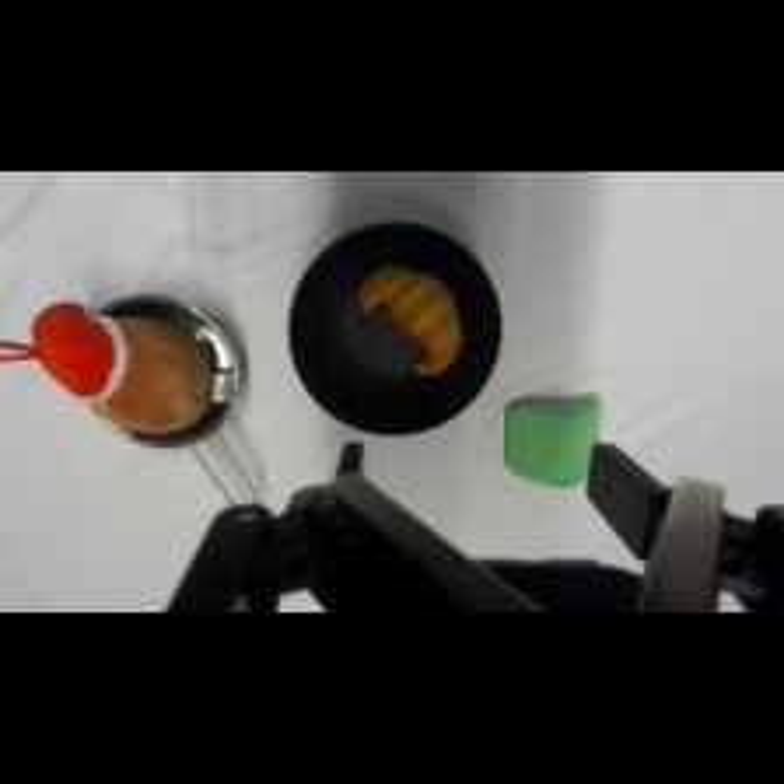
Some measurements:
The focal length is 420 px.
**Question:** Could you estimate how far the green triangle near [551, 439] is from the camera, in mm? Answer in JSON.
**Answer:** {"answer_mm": 410}

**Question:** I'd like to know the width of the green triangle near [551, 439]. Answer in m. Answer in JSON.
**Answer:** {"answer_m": 0.088}

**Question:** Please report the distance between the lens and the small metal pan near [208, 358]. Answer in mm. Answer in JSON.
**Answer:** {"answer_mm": 393}

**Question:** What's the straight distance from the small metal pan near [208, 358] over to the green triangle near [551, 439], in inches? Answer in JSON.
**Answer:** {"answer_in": 13.2}

